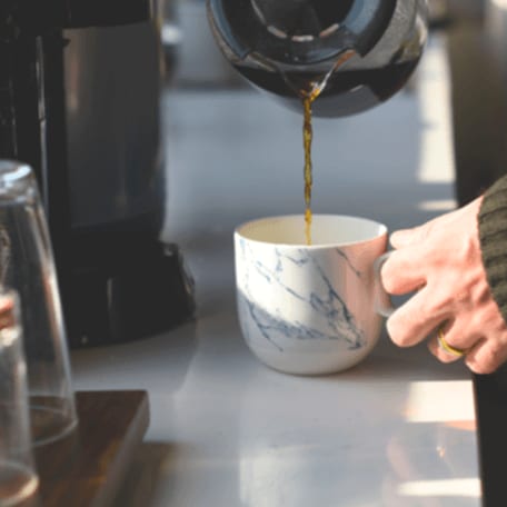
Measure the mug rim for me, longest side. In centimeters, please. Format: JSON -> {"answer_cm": 9.2}
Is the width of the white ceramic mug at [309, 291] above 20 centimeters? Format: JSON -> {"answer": false}
